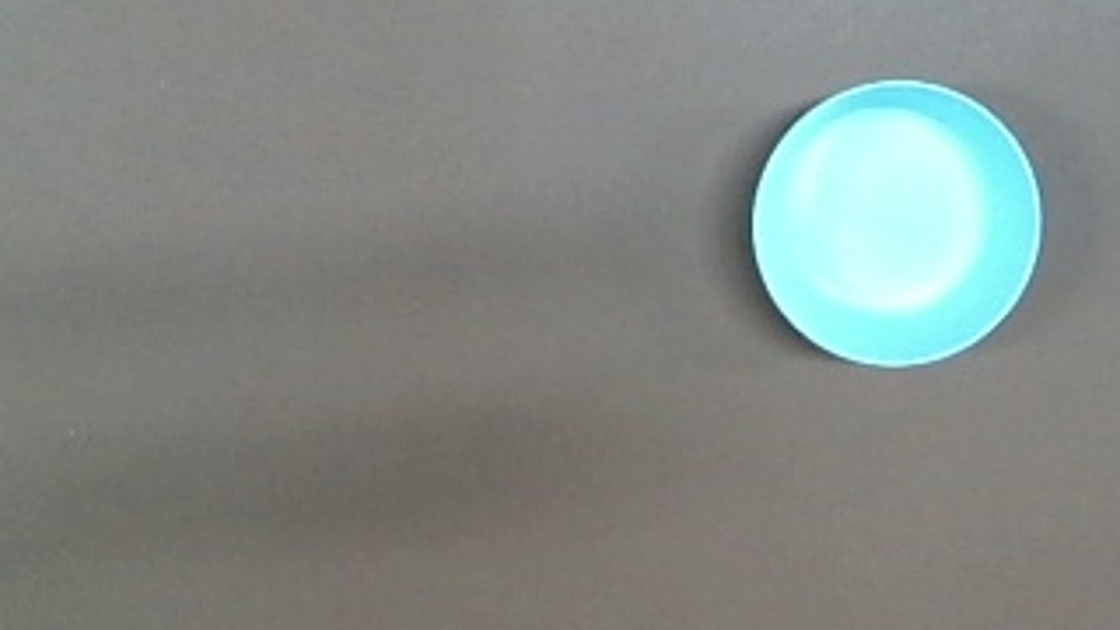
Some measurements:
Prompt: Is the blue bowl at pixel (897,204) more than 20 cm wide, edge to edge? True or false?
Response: false

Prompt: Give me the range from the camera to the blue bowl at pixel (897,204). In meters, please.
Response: 0.602 m

